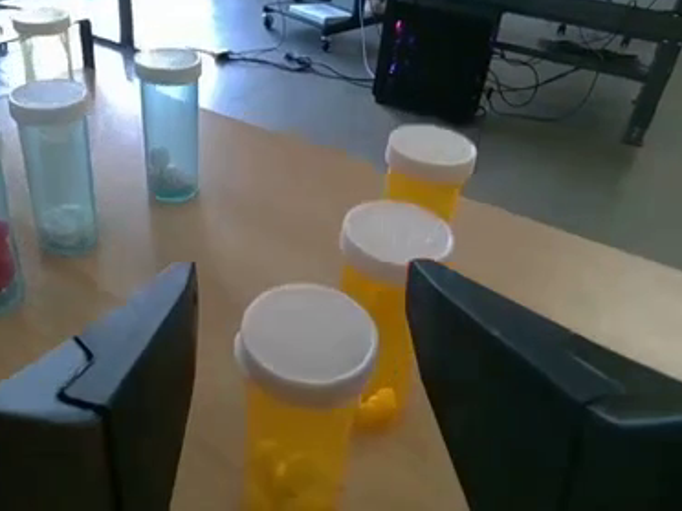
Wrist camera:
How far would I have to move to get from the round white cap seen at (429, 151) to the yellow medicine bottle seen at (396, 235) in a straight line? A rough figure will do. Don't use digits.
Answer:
Two inches.
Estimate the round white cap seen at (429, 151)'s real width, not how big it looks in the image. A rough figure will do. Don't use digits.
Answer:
One inch.
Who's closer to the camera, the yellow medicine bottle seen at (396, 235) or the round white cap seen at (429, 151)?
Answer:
The yellow medicine bottle.
